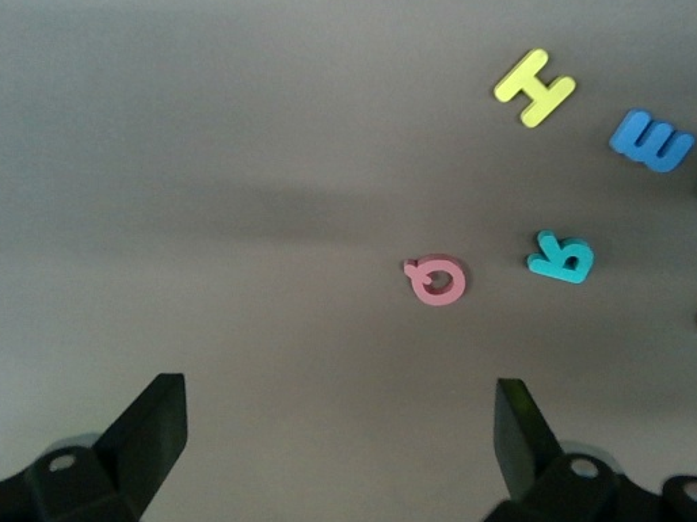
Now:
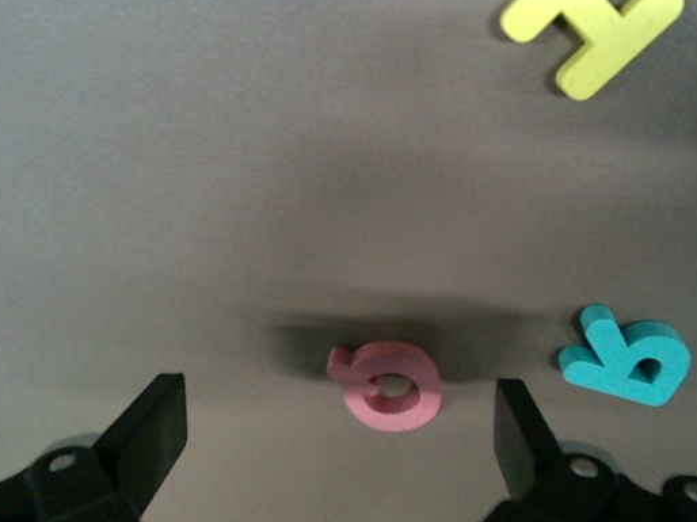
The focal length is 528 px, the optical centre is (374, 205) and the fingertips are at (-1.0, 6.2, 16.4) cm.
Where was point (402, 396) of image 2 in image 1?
[443, 284]
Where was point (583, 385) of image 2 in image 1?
[539, 273]
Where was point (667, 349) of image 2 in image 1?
[581, 250]
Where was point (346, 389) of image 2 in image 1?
[413, 281]
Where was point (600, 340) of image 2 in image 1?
[547, 247]
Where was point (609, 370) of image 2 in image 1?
[552, 264]
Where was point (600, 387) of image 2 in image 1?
[547, 273]
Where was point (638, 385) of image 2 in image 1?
[567, 271]
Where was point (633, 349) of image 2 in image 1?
[564, 251]
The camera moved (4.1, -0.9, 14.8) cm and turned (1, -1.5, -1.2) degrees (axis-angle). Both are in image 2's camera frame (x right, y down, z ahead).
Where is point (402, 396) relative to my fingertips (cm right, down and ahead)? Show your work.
Match in image 1: (443, 284)
Lens distortion: small
Without the rotation = (443, 284) rotated by (-1, 1.5, 1.2) degrees = (456, 295)
Disparity in y = 295 − 396 = -101 px
Pixels from centre = 295 − 205 = 90 px
Depth = (focal length × move down − pixels from centre × move ahead) ÷ disparity = (528 × (-0.9) − 90 × 14.8) ÷ (-101) = (-475.2 − 1332) ÷ (-101) = -1807.2 ÷ (-101) = 17.9 cm
Right of the camera = (x − centre x) × depth ÷ focal length = (402 − 374) × 17.9 ÷ 528 = 0.9 cm
Down from the camera = (y − centre y) × depth ÷ focal length = (396 − 205) × 17.9 ÷ 528 = 6.5 cm
From the fingertips = (right, down, depth) − fingertips = (0.9, 6.5, 17.9) − (-1.0, 6.2, 16.4) = (1.9, 0.3, 1.5) cm
Between the fingers? maybe
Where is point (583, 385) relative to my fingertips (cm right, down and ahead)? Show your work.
Match in image 1: (539, 273)
Lens distortion: small
Without the rotation = (539, 273) rotated by (-1, 1.5, 1.2) degrees = (553, 287)
Disparity in y = 287 − 385 = -98 px
Pixels from centre = 287 − 205 = 82 px
Depth = (focal length × move down − pixels from centre × move ahead) ÷ disparity = (528 × (-0.9) − 82 × 14.8) ÷ (-98) = (-475.2 − 1213.6) ÷ (-98) = -1688.8 ÷ (-98) = 17.2 cm
Right of the camera = (x − centre x) × depth ÷ focal length = (583 − 374) × 17.2 ÷ 528 = 6.8 cm
Down from the camera = (y − centre y) × depth ÷ focal length = (385 − 205) × 17.2 ÷ 528 = 5.9 cm
From the fingertips = (right, down, depth) − fingertips = (6.8, 5.9, 17.2) − (-1.0, 6.2, 16.4) = (7.8, -0.3, 0.8) cm
Between the fingers? no
